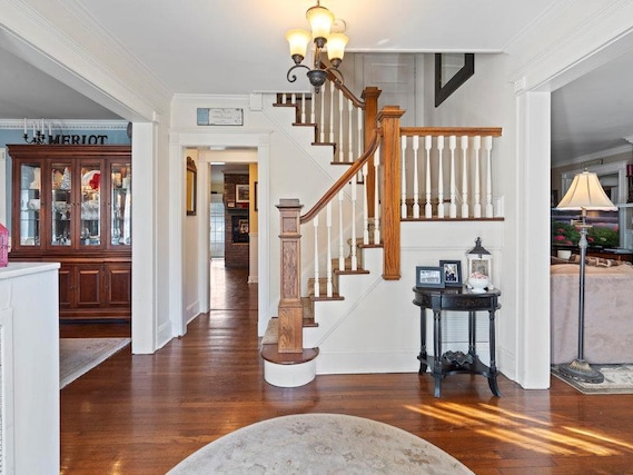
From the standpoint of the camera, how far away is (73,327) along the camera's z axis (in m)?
4.23

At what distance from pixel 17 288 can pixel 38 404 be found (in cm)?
48

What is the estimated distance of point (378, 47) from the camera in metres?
2.80

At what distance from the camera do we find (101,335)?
12.9 feet

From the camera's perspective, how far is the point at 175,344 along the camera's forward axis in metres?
3.69

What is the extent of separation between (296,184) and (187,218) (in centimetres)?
155

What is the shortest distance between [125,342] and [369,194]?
3027 millimetres

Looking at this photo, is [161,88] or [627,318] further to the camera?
[161,88]

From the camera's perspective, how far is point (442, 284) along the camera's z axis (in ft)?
9.09

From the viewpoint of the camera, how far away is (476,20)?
2437 mm

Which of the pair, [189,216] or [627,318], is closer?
[627,318]

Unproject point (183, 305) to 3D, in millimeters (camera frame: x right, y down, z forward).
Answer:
(-1510, 766, 3999)

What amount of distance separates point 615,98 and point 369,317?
3.77 metres

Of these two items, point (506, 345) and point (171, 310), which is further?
point (171, 310)

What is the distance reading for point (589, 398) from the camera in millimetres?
2490

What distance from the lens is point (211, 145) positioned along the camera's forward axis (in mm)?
3928

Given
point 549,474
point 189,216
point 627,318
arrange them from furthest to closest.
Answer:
point 189,216, point 627,318, point 549,474

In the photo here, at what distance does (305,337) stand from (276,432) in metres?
1.92

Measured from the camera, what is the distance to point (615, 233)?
675cm

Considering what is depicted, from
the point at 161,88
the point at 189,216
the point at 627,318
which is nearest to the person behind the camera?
the point at 627,318

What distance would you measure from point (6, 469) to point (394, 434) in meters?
1.36

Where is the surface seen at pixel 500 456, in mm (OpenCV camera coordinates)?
(962, 1150, 1871)

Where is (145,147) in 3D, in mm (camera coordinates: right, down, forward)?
(-1662, -873, 3428)
